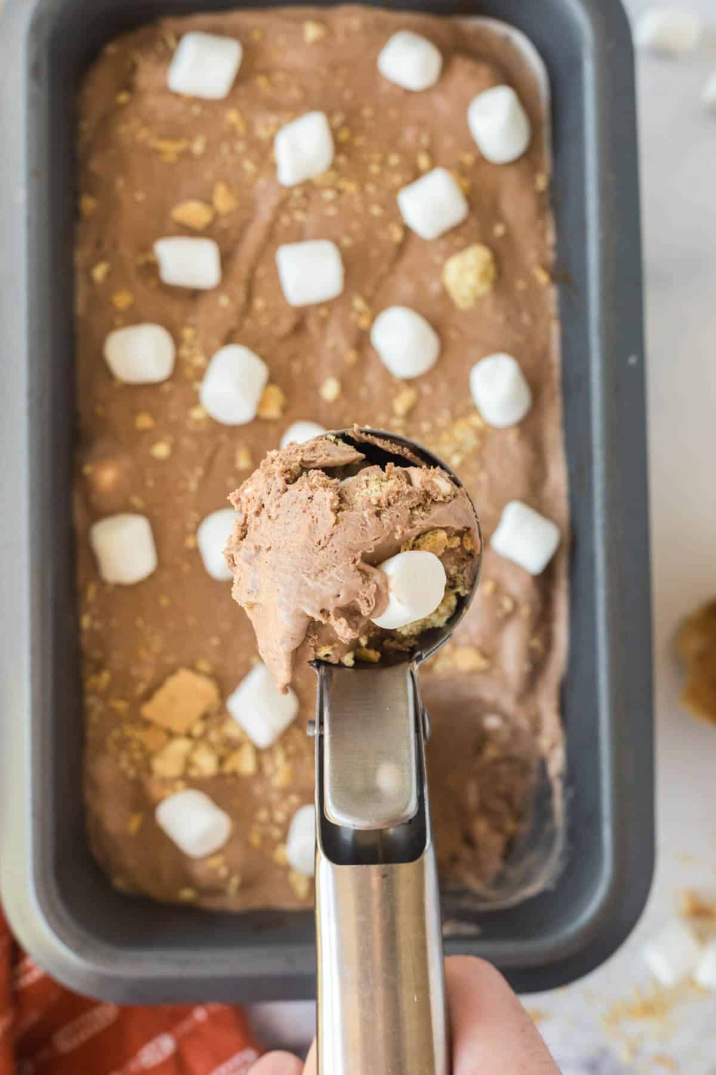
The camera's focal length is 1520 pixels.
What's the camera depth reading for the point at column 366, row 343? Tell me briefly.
0.366 meters or so.

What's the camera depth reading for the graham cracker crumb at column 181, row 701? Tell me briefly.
0.362 meters or so.

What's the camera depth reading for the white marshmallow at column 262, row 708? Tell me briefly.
0.358 meters or so.

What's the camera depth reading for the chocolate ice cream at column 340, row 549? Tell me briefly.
0.270 meters or so.

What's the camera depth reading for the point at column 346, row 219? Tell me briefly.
0.366 meters or so.

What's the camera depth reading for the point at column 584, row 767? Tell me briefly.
0.361 meters or so.

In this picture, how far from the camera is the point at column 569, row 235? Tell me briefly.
Roughly 0.364 meters from the viewpoint.

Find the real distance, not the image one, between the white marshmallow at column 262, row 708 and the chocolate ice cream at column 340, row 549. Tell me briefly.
Roughly 0.098 meters in a straight line.

